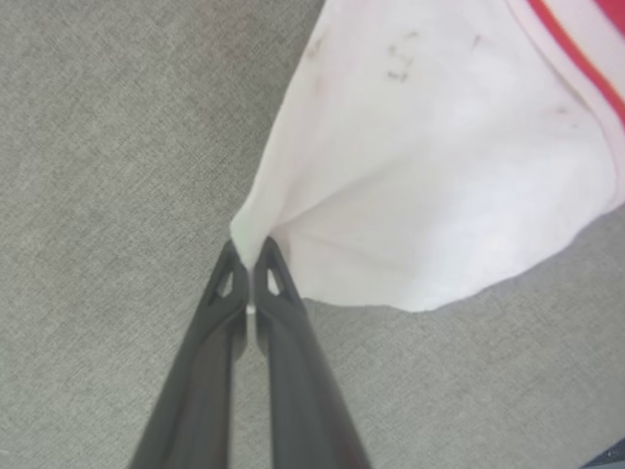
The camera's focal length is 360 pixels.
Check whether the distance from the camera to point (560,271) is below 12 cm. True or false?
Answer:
False.
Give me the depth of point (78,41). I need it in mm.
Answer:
Close to 129 mm.
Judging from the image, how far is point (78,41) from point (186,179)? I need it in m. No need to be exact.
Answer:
~0.07 m
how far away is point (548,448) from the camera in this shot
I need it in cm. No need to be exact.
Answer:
Point (548,448) sits about 19 cm away.
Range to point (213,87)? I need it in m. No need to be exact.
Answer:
That's 0.13 m.
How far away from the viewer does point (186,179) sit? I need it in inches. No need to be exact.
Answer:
Point (186,179) sits about 6 in away.
